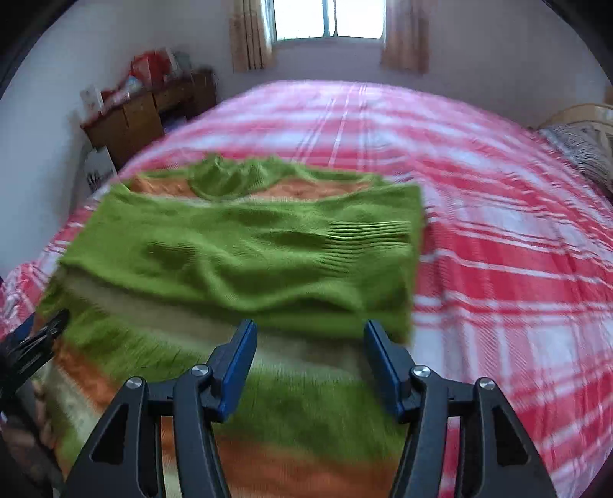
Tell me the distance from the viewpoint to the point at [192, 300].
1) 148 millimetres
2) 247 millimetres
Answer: 1
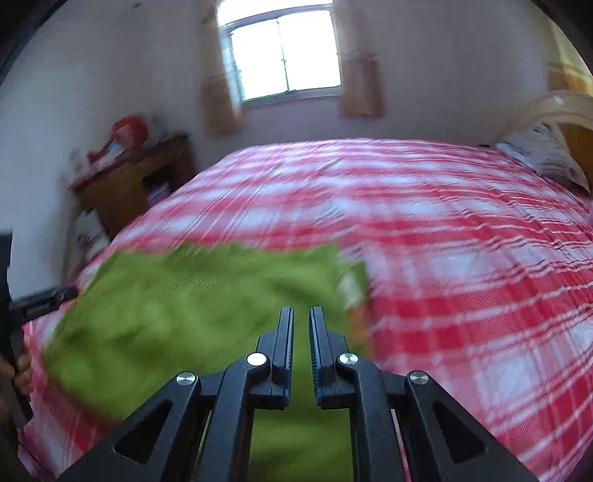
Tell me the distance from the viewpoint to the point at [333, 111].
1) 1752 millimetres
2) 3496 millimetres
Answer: 1
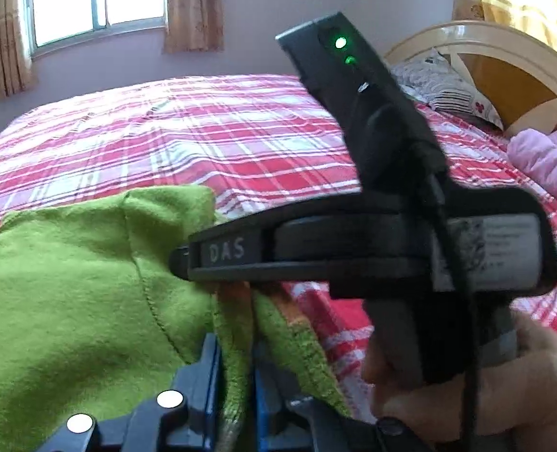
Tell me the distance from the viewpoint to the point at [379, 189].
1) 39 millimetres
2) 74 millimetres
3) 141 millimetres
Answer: 2
